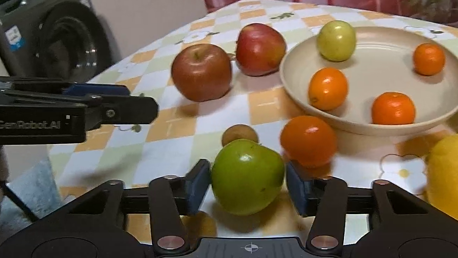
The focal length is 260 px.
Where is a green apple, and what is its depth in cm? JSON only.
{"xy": [247, 178], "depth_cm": 13.0}
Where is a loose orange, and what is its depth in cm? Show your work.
Pixel: (308, 141)
Edges: (286, 123), (331, 160)
Size in pixels = sqrt((331 - 286)^2 + (160 - 123)^2) = 58 px
Actual size ≈ 4.2 cm
Distance from the camera = focal length * actual size / size in pixels = 260 * 4.2 / 58 = 18.8 cm
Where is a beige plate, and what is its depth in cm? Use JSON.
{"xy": [449, 66], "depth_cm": 21.8}
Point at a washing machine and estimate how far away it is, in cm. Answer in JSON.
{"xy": [47, 27], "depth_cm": 78.1}
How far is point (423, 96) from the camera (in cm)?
21.3
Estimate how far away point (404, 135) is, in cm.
17.0
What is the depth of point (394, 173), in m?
0.163
